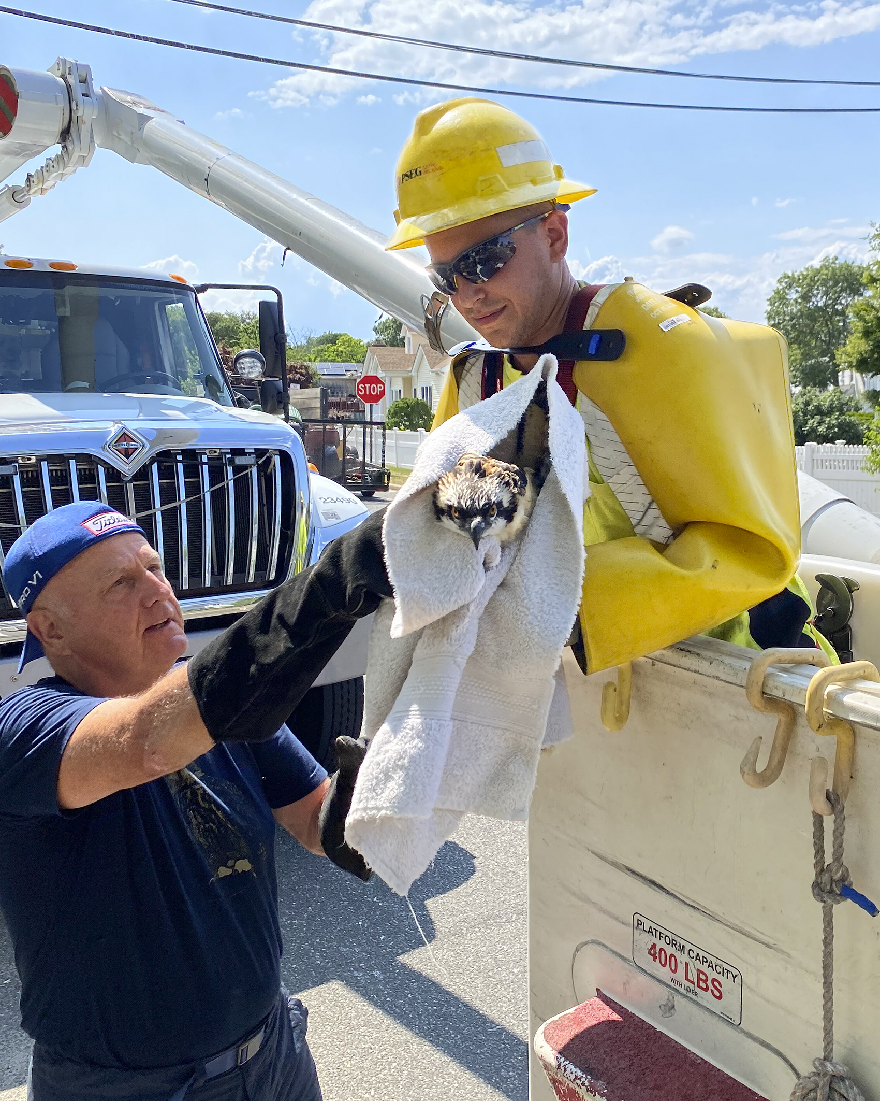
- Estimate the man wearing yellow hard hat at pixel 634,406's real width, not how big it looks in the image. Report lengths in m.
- 0.5 m.
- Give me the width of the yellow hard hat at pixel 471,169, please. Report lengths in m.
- 0.2 m.
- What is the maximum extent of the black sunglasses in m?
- 0.2 m.
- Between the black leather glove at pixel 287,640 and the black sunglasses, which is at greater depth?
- The black sunglasses.
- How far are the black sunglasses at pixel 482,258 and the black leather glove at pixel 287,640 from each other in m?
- 0.7 m.
